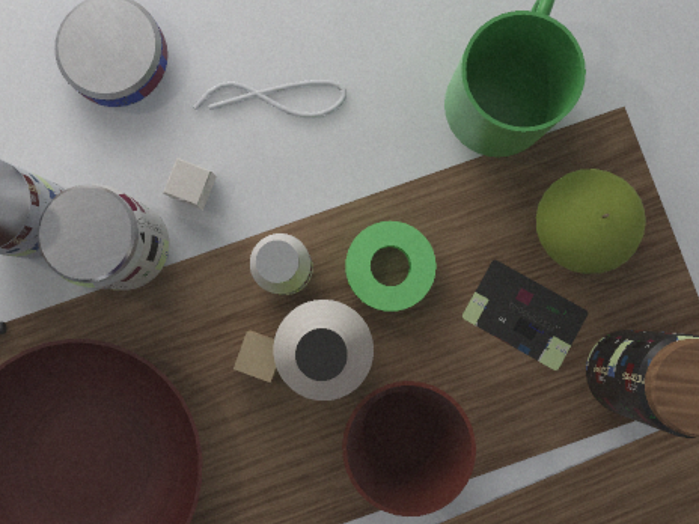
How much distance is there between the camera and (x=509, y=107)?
736mm

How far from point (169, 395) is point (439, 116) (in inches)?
12.09

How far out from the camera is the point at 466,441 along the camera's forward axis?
638 mm

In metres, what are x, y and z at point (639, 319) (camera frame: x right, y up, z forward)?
(0.229, -0.046, 0.732)

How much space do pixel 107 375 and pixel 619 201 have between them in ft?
1.345

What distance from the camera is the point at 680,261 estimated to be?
0.735 m

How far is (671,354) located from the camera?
1.907ft

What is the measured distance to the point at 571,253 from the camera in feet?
2.214

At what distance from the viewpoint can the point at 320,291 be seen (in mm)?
731

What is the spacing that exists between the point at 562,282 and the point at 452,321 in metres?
0.093

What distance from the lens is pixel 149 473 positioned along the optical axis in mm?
718

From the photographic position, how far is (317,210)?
73.5cm

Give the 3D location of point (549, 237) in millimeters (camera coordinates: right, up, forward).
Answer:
(148, 19, 683)

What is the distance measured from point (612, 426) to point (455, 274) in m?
0.170

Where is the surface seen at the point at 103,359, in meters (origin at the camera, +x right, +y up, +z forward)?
(-0.191, -0.075, 0.704)

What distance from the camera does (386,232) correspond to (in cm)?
71.5
